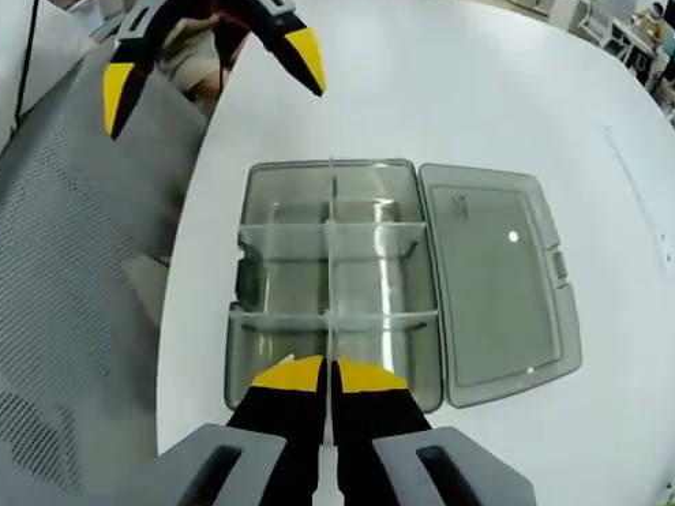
Depth of the surface at <521, 227> from the viewer?
=> 19.3 cm
Depth of the surface at <116, 173> from the viewer?
=> 19.2 cm
Depth of the surface at <120, 85> from the viewer?
=> 11.1 cm
Depth of the surface at <422, 322> from the viewer?
=> 17.0 cm
Depth of the surface at <221, 101> from the viewer?
=> 29.7 cm
Depth of the surface at <497, 131> from the viewer?
=> 26.6 cm
Distance of the surface at <479, 68> from the lens?
=> 32.0 cm
